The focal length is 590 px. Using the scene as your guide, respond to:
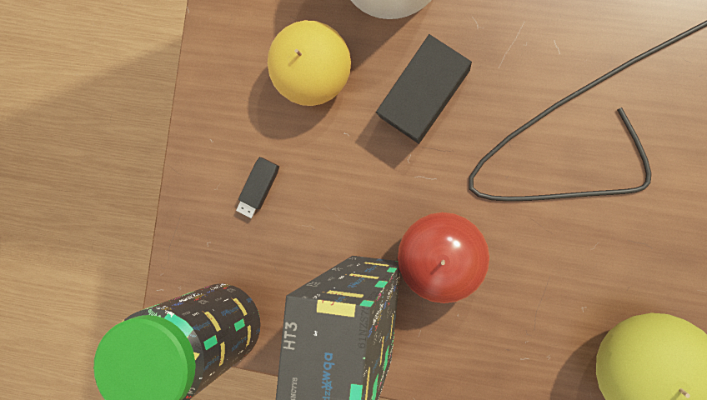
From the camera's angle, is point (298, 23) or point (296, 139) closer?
point (298, 23)

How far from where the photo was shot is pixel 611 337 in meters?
0.40

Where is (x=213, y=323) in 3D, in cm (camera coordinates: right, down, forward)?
(-9.3, 8.2, 38.7)

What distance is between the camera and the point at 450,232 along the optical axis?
1.305 ft

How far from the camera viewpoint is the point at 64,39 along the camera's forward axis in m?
1.47

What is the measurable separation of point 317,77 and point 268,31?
0.09m

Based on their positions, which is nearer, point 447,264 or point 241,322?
point 447,264

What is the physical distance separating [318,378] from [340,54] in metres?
0.24

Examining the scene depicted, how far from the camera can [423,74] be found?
423 millimetres

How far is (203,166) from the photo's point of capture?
0.48 m

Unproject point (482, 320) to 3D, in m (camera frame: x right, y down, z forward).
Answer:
(0.099, 0.092, 0.448)

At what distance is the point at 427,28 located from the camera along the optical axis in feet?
1.49

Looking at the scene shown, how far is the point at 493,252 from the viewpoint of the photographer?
0.45 m

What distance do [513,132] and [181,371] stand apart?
0.29m

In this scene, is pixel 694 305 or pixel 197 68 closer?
pixel 694 305

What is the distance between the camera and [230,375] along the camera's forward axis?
1400mm

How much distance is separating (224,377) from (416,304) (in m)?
1.07

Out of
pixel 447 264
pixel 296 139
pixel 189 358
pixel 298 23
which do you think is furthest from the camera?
pixel 296 139

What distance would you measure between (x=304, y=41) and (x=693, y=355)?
32.5 centimetres

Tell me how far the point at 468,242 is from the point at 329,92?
14.7cm

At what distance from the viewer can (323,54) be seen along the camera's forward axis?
41.2 cm

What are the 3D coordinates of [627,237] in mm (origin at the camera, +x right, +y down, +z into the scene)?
(202, 28, 432)

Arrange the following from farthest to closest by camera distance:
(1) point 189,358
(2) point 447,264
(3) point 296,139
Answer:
(3) point 296,139
(2) point 447,264
(1) point 189,358
